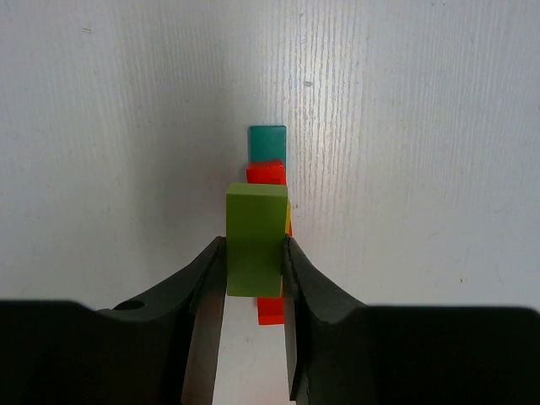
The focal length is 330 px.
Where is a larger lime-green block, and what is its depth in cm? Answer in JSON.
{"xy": [256, 206], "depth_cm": 13.2}
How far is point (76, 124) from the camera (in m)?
0.235
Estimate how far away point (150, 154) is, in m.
0.243
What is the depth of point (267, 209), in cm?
13.3
